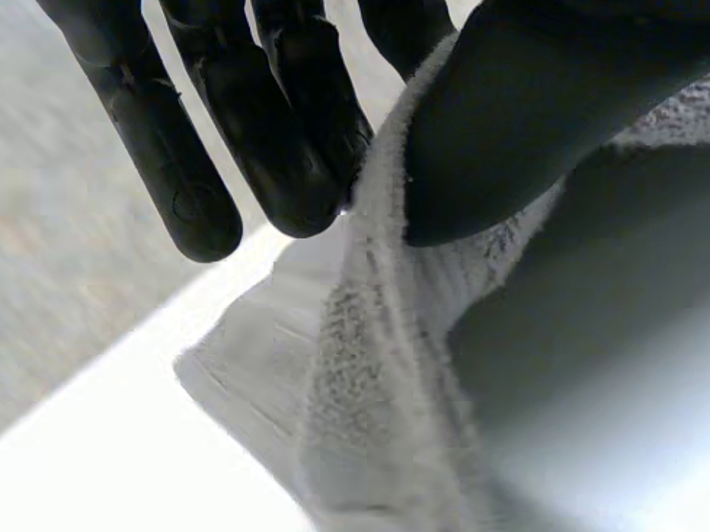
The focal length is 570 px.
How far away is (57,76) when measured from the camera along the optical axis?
1.812 feet

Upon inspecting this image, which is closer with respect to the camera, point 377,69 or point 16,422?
point 16,422

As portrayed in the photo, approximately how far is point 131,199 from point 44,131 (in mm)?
102

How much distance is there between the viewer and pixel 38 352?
0.574 meters

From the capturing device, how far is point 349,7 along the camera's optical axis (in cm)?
68.6

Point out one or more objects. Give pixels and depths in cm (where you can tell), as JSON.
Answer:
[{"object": "towel", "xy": [381, 399]}, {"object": "smooth desk", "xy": [77, 516], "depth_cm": 34.1}]

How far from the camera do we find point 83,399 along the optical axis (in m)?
0.516

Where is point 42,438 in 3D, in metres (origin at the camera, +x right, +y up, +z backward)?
(-0.263, -0.145, -0.491)

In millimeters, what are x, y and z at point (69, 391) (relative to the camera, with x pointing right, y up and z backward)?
(-276, -121, -560)

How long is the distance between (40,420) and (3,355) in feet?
0.258

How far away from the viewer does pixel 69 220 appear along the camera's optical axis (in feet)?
1.879

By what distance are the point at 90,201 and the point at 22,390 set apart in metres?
0.198

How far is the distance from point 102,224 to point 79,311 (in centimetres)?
9.2

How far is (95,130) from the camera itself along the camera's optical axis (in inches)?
22.57

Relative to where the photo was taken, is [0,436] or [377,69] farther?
[377,69]

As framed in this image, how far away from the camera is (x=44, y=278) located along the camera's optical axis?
569 mm

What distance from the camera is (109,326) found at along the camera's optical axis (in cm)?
60.2
